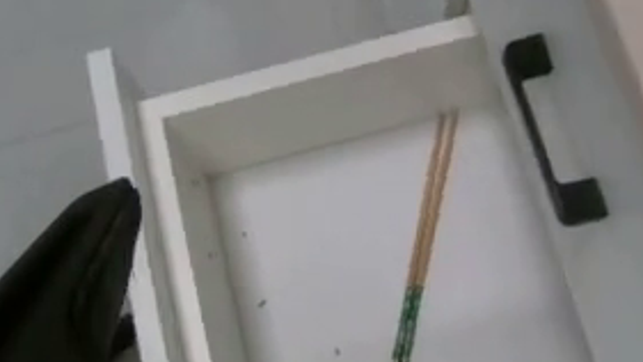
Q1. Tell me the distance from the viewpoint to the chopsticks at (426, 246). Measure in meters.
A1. 0.660 m.

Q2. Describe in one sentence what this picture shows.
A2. An open white drawer with a black handle holds a pair of wooden chopsticks, with a black gripper at the left edge.

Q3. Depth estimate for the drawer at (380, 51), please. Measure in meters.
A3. 0.582 m.

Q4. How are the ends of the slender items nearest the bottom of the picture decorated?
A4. They have a green patterned decoration.

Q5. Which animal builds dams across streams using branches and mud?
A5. The beaver builds dams from branches and mud.

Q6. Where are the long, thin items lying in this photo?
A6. Inside an open drawer

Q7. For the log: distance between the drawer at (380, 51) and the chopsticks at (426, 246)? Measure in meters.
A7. 0.183 m.

